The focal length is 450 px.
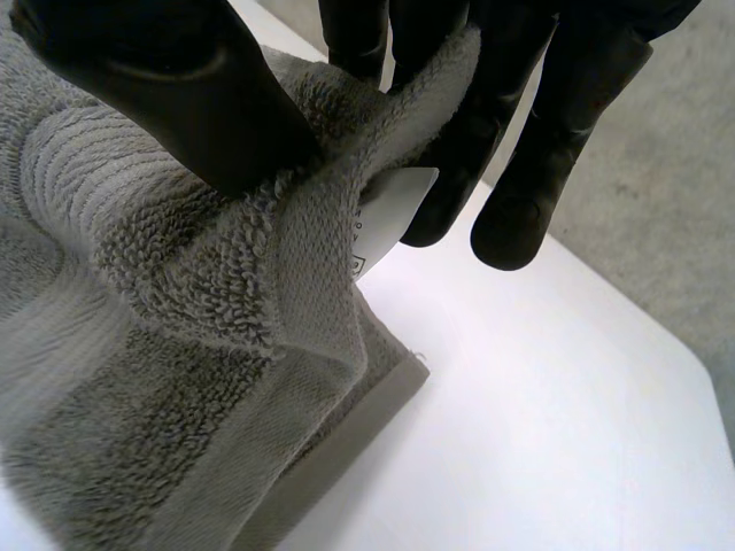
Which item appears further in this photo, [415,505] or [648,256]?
[648,256]

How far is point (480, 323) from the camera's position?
41.1cm

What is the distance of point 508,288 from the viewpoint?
484 millimetres

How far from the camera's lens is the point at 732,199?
53.6cm

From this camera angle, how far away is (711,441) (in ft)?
1.512

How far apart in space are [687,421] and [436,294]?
0.298m

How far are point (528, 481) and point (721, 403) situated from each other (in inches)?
19.42

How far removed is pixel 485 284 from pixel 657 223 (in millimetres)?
288

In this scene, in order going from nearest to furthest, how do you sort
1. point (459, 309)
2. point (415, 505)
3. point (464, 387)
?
point (415, 505) → point (464, 387) → point (459, 309)

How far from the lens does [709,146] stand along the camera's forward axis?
530mm

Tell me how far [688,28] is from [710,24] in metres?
0.019

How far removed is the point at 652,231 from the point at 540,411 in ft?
1.223

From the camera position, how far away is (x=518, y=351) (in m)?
0.400

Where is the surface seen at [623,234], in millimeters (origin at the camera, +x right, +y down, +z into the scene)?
(350, -50, 606)

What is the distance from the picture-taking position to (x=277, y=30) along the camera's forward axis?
2.298 feet

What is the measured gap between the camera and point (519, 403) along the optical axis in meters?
0.349

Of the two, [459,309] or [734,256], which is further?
[734,256]

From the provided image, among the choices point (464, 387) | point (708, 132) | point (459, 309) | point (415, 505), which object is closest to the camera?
point (415, 505)

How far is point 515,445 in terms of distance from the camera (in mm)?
315

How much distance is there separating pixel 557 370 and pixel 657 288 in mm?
308

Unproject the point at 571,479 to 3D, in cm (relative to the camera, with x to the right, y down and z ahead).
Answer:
(14.7, 14.7, 31.8)

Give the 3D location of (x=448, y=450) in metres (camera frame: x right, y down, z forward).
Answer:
(0.054, 0.113, 0.286)

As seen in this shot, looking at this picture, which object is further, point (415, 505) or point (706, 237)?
point (706, 237)
